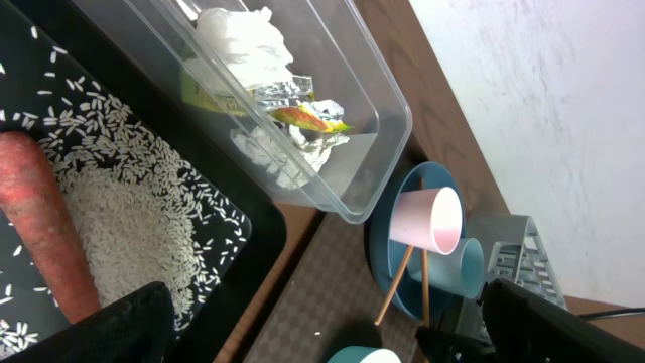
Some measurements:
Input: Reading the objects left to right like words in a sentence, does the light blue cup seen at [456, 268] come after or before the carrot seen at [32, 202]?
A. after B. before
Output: A. after
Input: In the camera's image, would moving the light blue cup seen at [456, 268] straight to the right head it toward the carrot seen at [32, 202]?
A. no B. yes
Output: A. no
